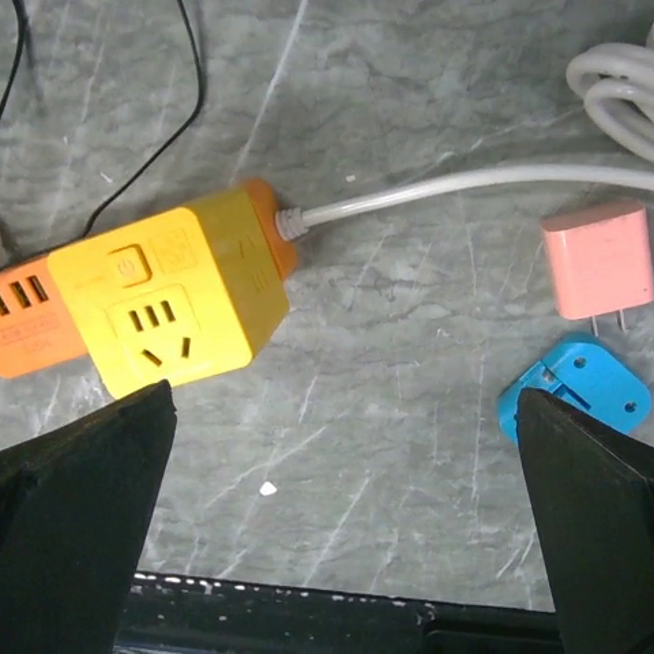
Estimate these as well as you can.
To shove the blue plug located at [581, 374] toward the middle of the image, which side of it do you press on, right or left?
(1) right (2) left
1
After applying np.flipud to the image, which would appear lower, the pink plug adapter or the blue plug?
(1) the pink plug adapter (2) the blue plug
1
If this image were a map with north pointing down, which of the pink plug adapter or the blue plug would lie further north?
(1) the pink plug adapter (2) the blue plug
2
